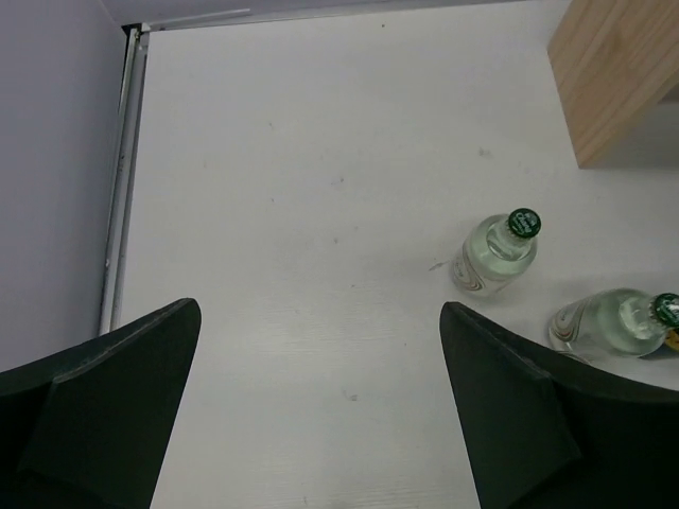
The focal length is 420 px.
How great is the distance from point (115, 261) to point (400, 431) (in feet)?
1.416

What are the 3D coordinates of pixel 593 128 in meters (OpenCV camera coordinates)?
(0.314, -0.161, 0.498)

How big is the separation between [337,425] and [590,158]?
0.449 meters

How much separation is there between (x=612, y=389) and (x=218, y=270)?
1.648ft

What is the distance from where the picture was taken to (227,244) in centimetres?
54.2

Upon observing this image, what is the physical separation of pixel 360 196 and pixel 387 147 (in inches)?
3.23

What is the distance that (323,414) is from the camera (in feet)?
1.541

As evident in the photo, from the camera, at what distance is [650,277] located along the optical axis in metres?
0.486

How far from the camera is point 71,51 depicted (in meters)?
0.566

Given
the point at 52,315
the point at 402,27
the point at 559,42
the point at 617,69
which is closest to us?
the point at 617,69

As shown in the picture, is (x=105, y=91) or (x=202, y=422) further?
(x=105, y=91)

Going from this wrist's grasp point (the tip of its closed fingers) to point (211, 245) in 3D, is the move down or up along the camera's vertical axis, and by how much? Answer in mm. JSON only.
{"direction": "up", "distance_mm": 37}

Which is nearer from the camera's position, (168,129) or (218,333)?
(218,333)

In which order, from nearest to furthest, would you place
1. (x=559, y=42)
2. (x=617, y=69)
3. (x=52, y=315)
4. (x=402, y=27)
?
(x=617, y=69) → (x=52, y=315) → (x=559, y=42) → (x=402, y=27)

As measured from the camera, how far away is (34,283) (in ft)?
1.518

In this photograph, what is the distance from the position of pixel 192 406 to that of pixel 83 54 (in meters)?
0.519

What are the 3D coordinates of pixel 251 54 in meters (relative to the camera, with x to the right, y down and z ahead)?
(-0.128, -0.317, 0.633)

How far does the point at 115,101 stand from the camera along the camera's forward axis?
661 mm

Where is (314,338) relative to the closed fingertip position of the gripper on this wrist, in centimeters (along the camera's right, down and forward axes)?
(-1.9, 7.6, 34.7)

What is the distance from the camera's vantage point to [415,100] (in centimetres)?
58.5

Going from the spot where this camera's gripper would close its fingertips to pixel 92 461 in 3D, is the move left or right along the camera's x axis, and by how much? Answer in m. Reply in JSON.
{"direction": "left", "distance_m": 0.046}

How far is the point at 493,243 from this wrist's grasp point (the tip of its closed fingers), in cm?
27.1

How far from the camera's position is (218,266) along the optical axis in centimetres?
53.3

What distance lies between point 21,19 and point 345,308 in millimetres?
510

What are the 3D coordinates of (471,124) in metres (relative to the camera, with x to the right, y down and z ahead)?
(0.187, -0.187, 0.567)

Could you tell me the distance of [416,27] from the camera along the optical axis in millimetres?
625

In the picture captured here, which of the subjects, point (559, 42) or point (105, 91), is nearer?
point (559, 42)
